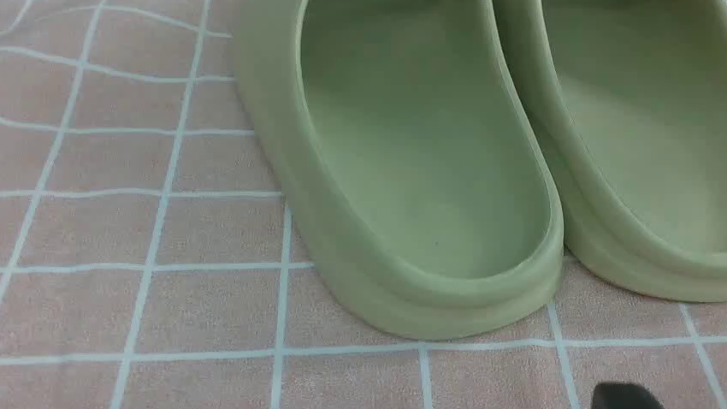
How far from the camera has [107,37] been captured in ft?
1.24

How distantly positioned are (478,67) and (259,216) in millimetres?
109

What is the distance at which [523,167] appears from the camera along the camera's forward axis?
285mm

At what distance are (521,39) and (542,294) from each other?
0.12m

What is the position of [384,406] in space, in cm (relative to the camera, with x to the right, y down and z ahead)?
(0.6, 6.3, 23.9)

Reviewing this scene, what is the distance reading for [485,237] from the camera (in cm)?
27.2

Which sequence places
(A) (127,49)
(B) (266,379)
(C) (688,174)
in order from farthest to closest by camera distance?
(A) (127,49) > (C) (688,174) > (B) (266,379)

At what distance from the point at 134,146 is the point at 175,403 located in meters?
0.13

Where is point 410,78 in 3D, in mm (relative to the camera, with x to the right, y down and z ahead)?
(21, -56, 347)

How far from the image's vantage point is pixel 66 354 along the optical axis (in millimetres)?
253

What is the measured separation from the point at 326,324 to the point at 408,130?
98 millimetres

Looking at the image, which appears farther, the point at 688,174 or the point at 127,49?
the point at 127,49

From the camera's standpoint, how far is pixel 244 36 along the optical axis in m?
0.34

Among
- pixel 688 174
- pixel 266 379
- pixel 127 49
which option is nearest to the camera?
pixel 266 379

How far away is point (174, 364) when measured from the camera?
0.820ft

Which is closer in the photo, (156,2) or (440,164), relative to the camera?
(440,164)

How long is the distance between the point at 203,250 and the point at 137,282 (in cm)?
2.6

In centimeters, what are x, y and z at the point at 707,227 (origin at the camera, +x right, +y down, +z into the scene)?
(12.5, 0.8, 27.4)

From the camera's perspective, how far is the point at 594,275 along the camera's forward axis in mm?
279

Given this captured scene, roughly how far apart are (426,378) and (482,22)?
154mm

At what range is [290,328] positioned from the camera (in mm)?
261

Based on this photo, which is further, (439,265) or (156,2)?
(156,2)

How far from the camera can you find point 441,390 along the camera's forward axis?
243mm
